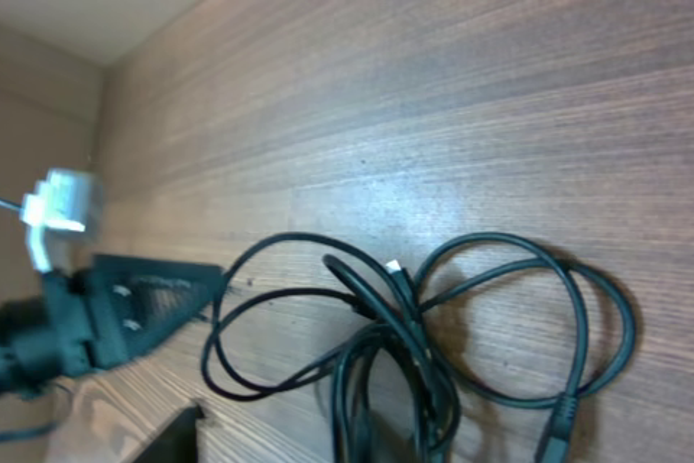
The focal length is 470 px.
approach-axis distance from the gripper tips to the small plug near x=553, y=450: 110 mm.
gripper-frame in-plane TCP move to the small plug near x=553, y=450: 141 mm right, 121 mm down.
